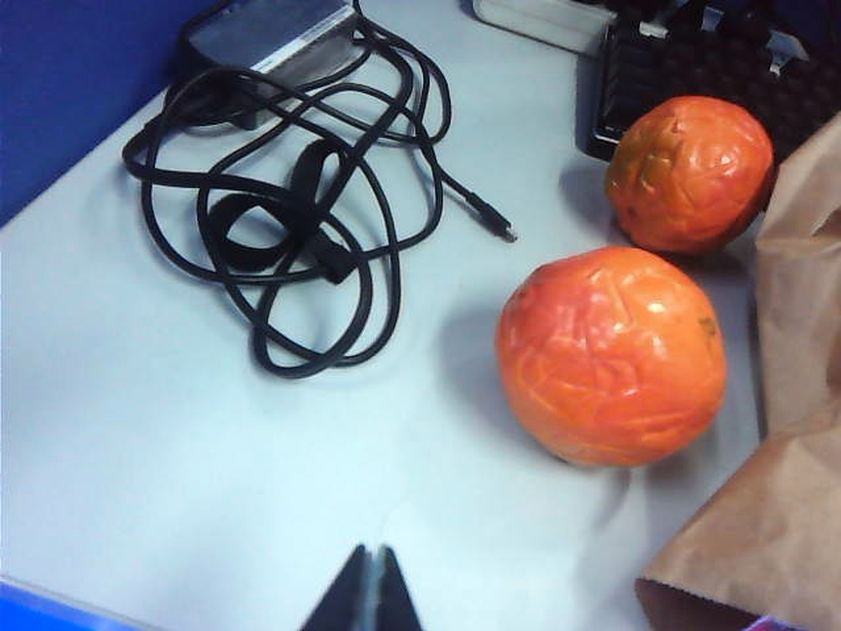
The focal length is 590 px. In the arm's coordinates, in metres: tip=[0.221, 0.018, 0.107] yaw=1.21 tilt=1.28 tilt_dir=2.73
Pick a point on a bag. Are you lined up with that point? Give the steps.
Bag: pixel (789, 500)
Where the gripper would land if it went straight down: below the picture
Error right in the picture ~ 0.116 m
Error up in the picture ~ 0.042 m
Picture right, in the arm's axes = (cos(yaw), sin(yaw)) = (cos(1.21), sin(1.21)) = (0.353, 0.936)
Picture up, in the arm's axes = (-sin(yaw), cos(yaw)) = (-0.936, 0.353)
Move = error right * picture right + error up * picture up = 0.116 * (0.353, 0.936) + 0.042 * (-0.936, 0.353) = (0.002, 0.123) m
Goal = tip + move = (0.221, 0.018) + (0.002, 0.123) = (0.223, 0.141) m
Length of the move = sqrt(0.002**2 + 0.123**2) = 0.123 m
Lined up (within 0.02 m)? 0.123 >= 0.02, so no
